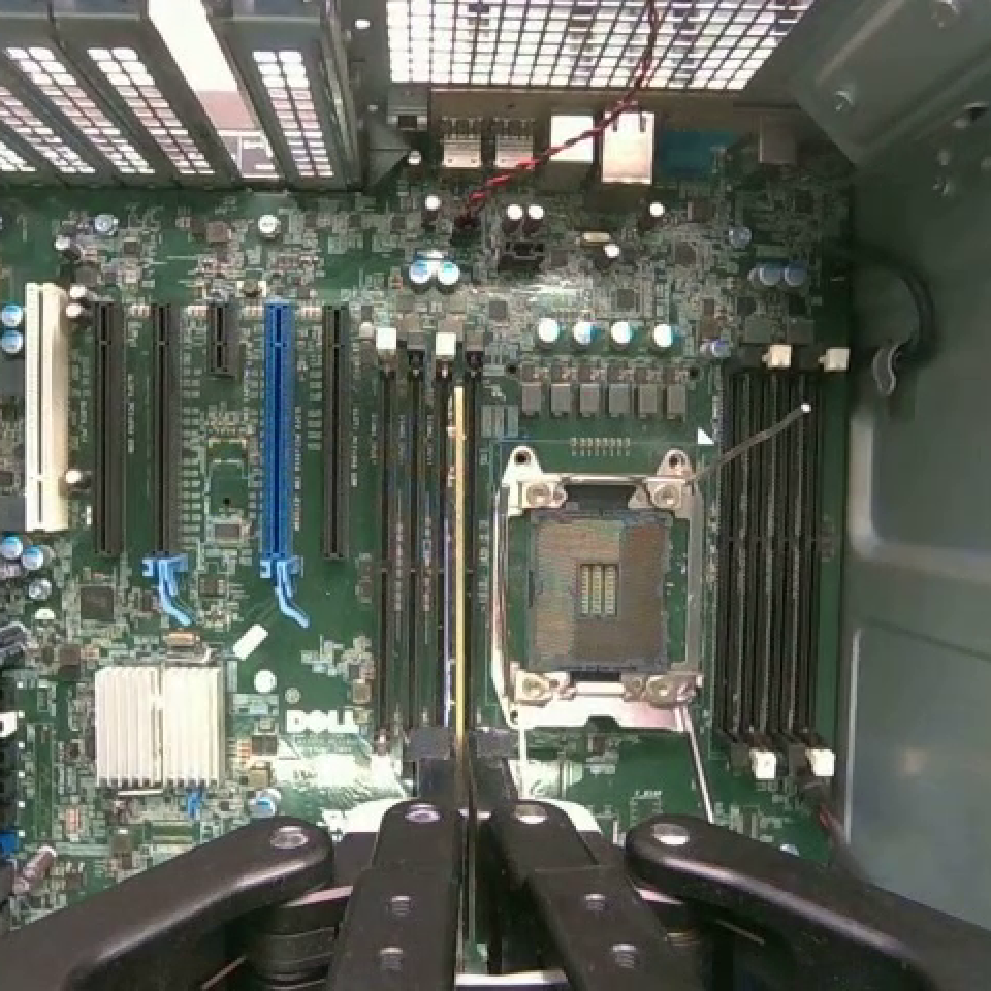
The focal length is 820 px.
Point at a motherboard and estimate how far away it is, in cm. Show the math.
Pixel: (360, 480)
Edges: (0, 555), (841, 505)
Apparent size = √((841 − 0)² + (555 − 505)²) = 842 px
True size ≈ 30.4 cm
Distance = focal length × true size / apparent size = 820 × 30.4 / 842 = 29.6 cm
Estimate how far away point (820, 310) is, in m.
0.296
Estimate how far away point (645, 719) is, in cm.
28.9
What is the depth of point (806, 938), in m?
0.086
